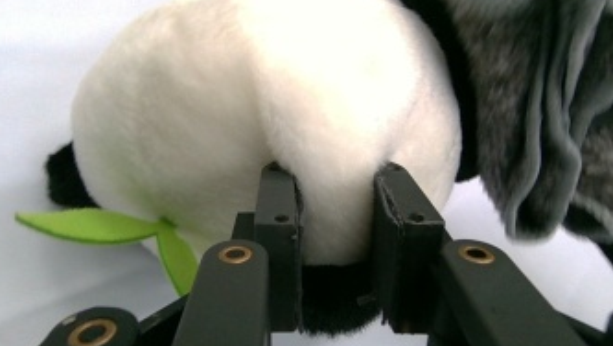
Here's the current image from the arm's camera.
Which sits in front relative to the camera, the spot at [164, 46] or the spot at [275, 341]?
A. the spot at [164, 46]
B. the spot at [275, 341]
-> A
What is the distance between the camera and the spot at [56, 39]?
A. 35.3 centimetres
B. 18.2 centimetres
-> B
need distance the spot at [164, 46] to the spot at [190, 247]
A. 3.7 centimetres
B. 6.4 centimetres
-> B
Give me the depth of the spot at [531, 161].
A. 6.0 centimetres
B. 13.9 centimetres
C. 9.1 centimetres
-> B
